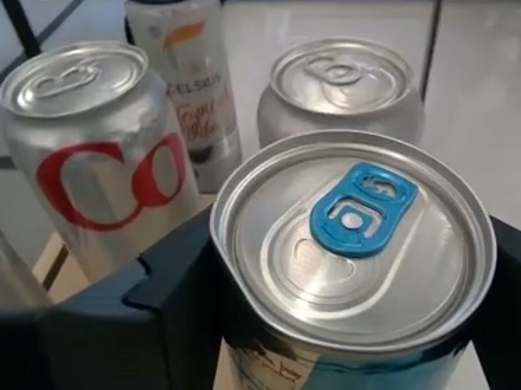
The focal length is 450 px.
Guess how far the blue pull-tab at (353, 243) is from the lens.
approx. 8.2 centimeters
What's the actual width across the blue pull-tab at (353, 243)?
approx. 1.5 centimeters
